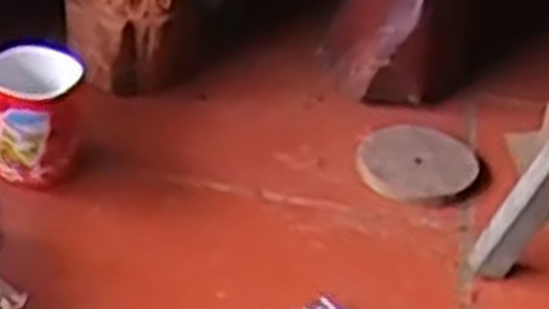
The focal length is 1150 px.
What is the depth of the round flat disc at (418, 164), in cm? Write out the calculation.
Edge pixels: (355, 157), (482, 171)
Actual span ~ 10.8 cm
Apparent span = sqrt((482 - 355)**2 + (171 - 157)**2) = 128 px
Distance from the camera = focal length * actual span / apparent span = 1150 * 10.8 / 128 = 97.0 cm
